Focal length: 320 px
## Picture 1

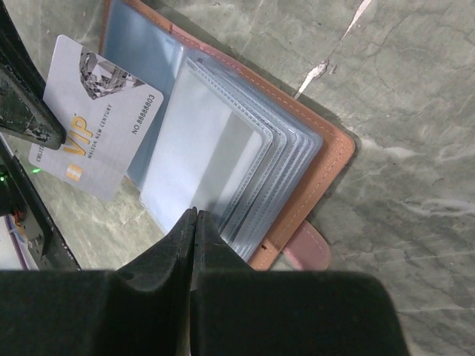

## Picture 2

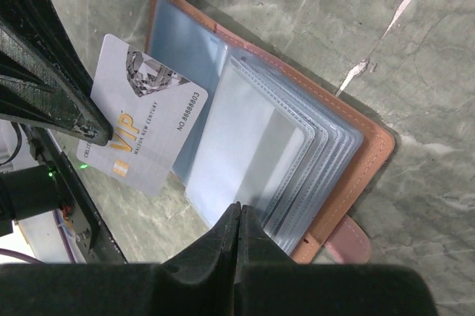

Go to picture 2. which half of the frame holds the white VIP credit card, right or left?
Left.
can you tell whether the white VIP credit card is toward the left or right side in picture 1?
Left.
